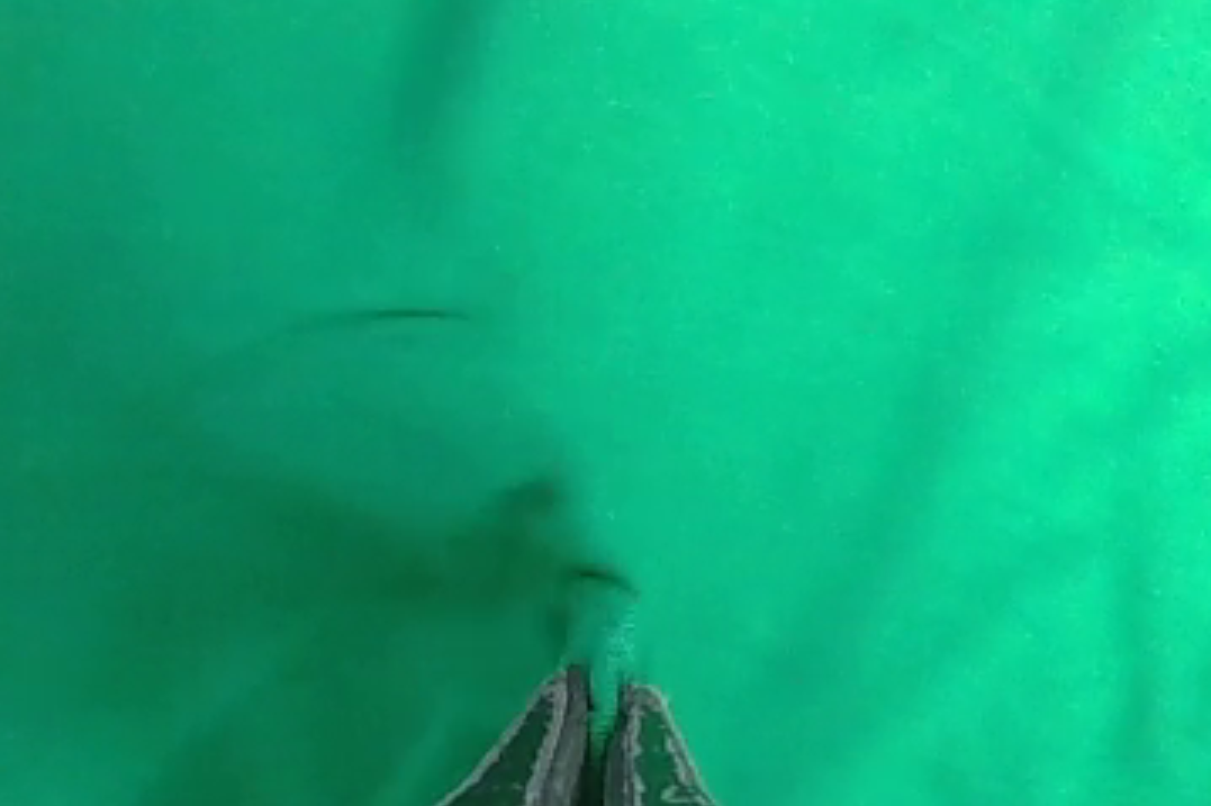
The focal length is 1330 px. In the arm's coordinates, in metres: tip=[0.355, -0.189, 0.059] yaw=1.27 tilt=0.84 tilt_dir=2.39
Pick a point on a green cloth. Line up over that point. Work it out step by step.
Green cloth: pixel (764, 183)
Spot straight below the gripper: (474, 637)
Error right in the image ≈ 0.046 m
Error up in the image ≈ 0.067 m
Image right, in the arm's axes = (cos(yaw), sin(yaw)) = (cos(1.27), sin(1.27)) = (0.296, 0.955)
Image up, in the arm's axes = (-sin(yaw), cos(yaw)) = (-0.955, 0.296)
Move = error right × image right + error up × image up = 0.046 × (0.296, 0.955) + 0.067 × (-0.955, 0.296) = (-0.050, 0.064) m
Goal = tip + move = (0.355, -0.189) + (-0.050, 0.064) = (0.305, -0.125) m
Length of the move = √((-0.050)² + 0.064²) = 0.081 m
Lined up before the move (within 0.02 m)? 0.081 ≥ 0.02, so no
